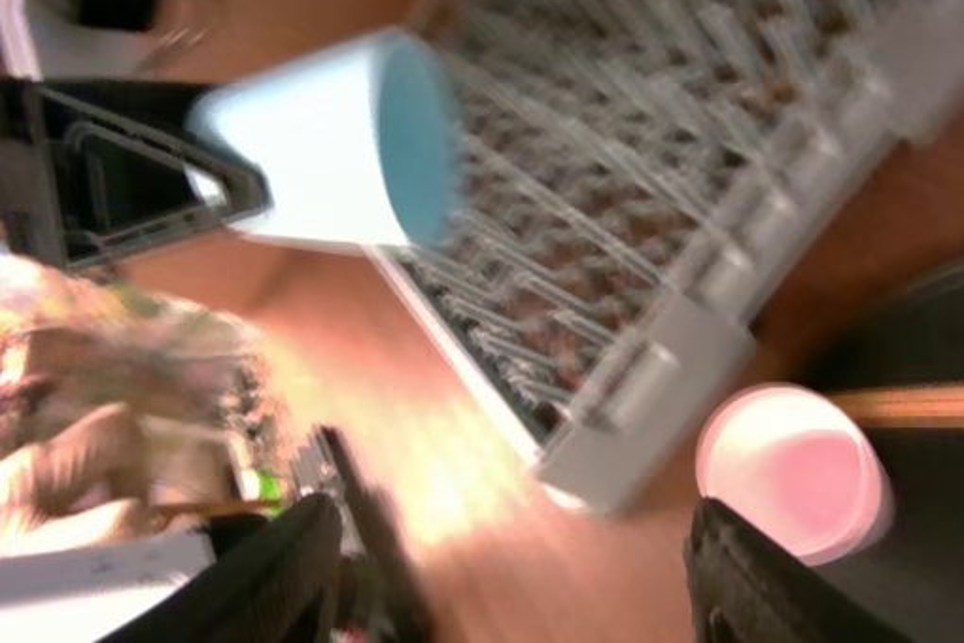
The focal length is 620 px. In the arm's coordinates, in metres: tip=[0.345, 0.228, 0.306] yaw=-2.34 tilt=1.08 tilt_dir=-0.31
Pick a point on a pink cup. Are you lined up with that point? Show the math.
Pink cup: at (785, 462)
Where the gripper would land if lowered straight down: (902, 592)
Gap right in the picture ≈ -0.025 m
Gap up in the picture ≈ 0.057 m
Picture right, in the arm's axes = (cos(yaw), sin(yaw)) = (cos(-2.34), sin(-2.34)) = (-0.696, -0.718)
Picture up, in the arm's axes = (-sin(yaw), cos(yaw)) = (0.718, -0.696)
Move = gap right × picture right + gap up × picture up = -0.025 × (-0.696, -0.718) + 0.057 × (0.718, -0.696) = (0.058, -0.022) m
Target = tip + move = (0.345, 0.228) + (0.058, -0.022) = (0.403, 0.206) m
Length of the move = √(0.058² + (-0.022)²) = 0.062 m
Lined up (within 0.02 m)? 0.062 ≥ 0.02, so no
